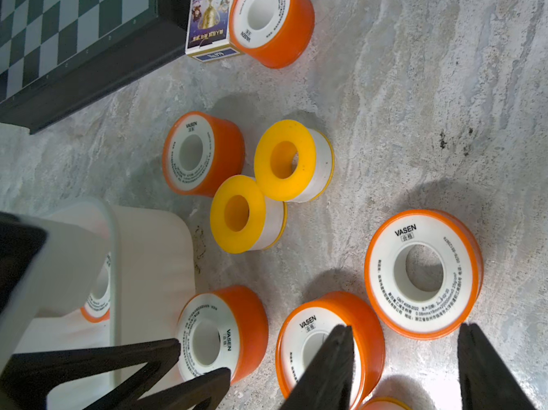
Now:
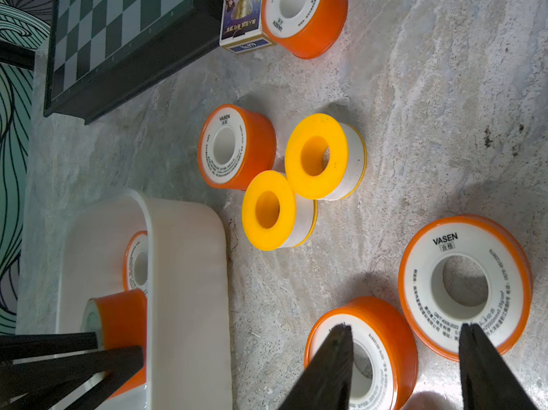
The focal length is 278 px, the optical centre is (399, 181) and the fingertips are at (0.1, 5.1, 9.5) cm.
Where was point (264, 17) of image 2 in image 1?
[231, 28]
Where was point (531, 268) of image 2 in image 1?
[481, 253]
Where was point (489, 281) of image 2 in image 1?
[444, 264]
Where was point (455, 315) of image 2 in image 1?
[416, 298]
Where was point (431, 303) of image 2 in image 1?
[394, 289]
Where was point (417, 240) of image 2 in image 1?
[381, 232]
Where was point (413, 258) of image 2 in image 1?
[377, 249]
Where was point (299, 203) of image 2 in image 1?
[268, 206]
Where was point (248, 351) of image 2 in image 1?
[216, 358]
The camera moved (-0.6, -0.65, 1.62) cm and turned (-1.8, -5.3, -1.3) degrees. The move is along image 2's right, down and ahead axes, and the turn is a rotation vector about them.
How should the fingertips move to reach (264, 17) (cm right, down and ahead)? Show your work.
Match in image 1: (231, 28)
Lens distortion: small
Without the rotation = (231, 28) rotated by (1.8, 5.3, 1.3) degrees = (265, 21)
Parallax in y = 21 - 17 = 4 px, too small to triangulate
Depth ≈ 22.6 cm
Right of the camera ≈ -11.1 cm
Down from the camera ≈ -12.5 cm
Offset = (right, down, depth) - fingertips = (-11.1, -12.5, 22.6) - (0.1, 5.1, 9.5) = (-11.2, -17.6, 13.1) cm
If I closed now, would that point be between the fingertips? no
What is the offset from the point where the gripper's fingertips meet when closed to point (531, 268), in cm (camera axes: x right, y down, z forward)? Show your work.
Match in image 1: (481, 253)
Lens distortion: small
Without the rotation = (481, 253) rotated by (1.8, 5.3, 1.3) degrees = (507, 248)
Parallax in x = 507 - 531 = -24 px
Pixels from centre = 507 - 399 = 108 px
Depth = (focal length * move right - pixels from centre * move ahead) / parallax = (278 * (-0.6) - 108 * 1.62) / (-24) = (-166.8 - 174.96) / (-24) = -341.76 / (-24) = 14.2 cm
Right of the camera ≈ 6.7 cm
Down from the camera ≈ 4.1 cm
Offset = (right, down, depth) - fingertips = (6.7, 4.1, 14.2) - (0.1, 5.1, 9.5) = (6.6, -1.0, 4.7) cm
If I closed now, would that point be between the fingertips? no
